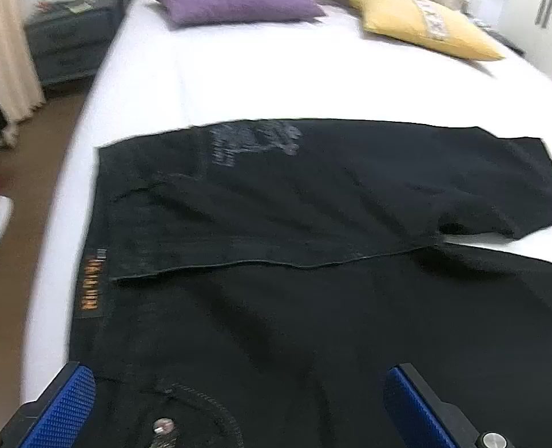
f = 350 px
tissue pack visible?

No

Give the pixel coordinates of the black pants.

(x=306, y=308)

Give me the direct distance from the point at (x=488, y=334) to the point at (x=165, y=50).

75.8 centimeters

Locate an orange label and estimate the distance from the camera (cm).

(x=89, y=290), 27.6 centimeters

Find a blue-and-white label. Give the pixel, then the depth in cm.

This image doesn't seem to have a blue-and-white label in it.

